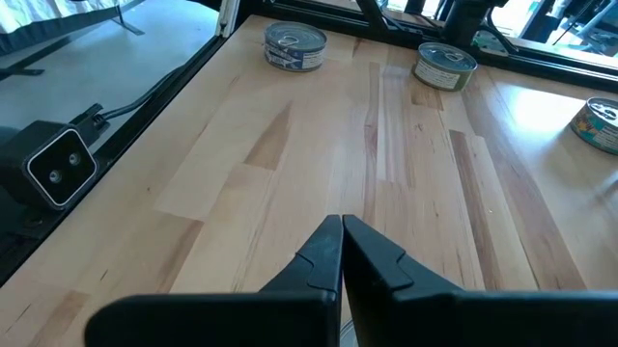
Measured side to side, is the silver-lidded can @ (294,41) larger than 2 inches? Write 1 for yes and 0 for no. 1
